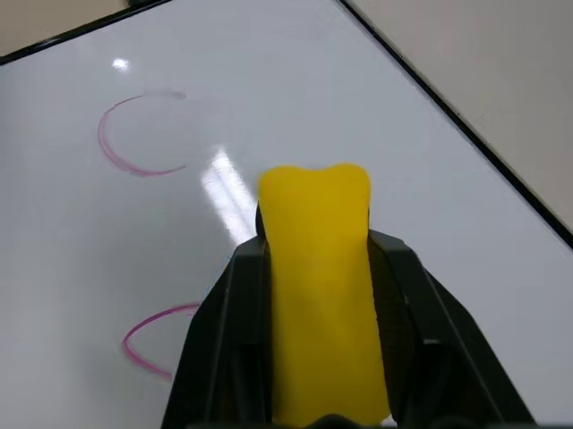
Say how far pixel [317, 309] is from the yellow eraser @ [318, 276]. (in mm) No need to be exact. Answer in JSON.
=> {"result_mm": 8}
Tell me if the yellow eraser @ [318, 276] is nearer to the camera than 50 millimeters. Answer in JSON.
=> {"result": false}
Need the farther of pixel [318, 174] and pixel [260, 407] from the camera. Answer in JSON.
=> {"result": "pixel [318, 174]"}
